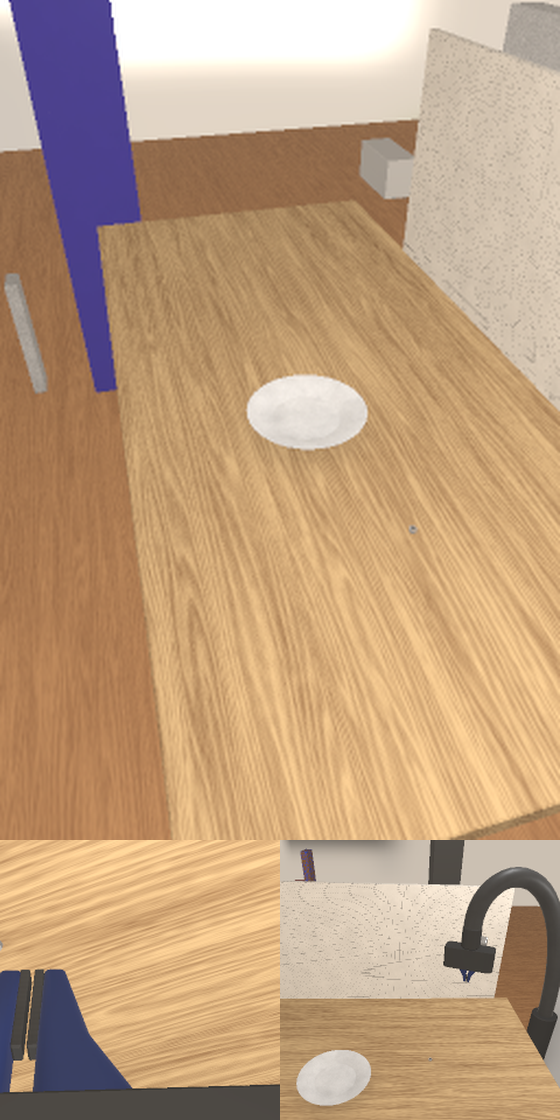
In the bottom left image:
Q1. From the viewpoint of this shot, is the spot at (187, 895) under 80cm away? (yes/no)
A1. Yes.

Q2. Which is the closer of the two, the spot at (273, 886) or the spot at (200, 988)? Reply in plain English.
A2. Of the spot at (200, 988) and the spot at (273, 886), the one nearer the lens is the spot at (273, 886).

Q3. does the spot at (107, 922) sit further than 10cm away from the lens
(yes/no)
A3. Yes.

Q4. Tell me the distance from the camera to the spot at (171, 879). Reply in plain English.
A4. From the lens, the spot at (171, 879) is about 34.3cm away.

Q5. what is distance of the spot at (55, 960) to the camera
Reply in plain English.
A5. The range from the camera to the spot at (55, 960) is 38.7cm.

